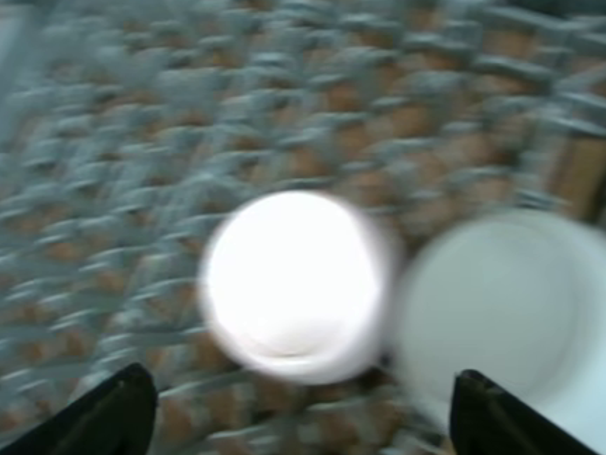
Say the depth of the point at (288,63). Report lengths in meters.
0.353 meters
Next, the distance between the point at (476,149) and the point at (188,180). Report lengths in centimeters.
21.2 centimeters
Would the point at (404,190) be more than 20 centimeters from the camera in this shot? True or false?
True
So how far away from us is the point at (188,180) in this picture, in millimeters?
355 millimeters
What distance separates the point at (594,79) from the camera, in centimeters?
28.8 centimeters
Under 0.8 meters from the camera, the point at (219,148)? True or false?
True
